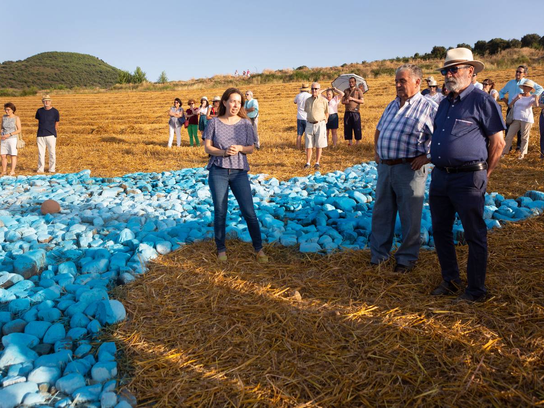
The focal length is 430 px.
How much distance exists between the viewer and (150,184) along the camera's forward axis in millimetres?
8182

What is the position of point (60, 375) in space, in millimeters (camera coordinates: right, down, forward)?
(-1313, 1065, 2661)

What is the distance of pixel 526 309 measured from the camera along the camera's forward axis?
125 inches

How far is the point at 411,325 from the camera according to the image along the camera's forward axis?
122 inches

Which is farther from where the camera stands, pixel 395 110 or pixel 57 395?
pixel 395 110

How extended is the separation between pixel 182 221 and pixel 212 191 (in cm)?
164

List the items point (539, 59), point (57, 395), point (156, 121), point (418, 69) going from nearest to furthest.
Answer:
point (57, 395), point (418, 69), point (156, 121), point (539, 59)

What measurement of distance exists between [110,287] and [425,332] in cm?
267

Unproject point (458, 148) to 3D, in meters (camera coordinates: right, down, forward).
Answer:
(1.36, -0.40, 3.20)

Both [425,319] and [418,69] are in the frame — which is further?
[418,69]

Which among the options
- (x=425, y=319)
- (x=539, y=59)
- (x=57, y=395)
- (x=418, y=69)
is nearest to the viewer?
(x=57, y=395)

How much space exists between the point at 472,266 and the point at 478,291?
22cm

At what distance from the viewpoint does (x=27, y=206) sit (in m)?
6.71

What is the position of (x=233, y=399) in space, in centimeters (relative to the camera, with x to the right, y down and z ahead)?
(-22, 111, 246)

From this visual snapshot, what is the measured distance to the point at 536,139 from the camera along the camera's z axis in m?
10.9

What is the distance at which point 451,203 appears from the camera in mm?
3378

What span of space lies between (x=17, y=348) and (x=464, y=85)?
3.63 m

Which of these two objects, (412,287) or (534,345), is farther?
(412,287)

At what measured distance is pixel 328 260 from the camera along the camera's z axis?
170 inches

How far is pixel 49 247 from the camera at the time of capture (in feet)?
15.7

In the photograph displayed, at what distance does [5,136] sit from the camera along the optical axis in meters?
9.57

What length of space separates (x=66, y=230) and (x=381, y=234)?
3781 millimetres

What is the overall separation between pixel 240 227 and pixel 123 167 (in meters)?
6.14
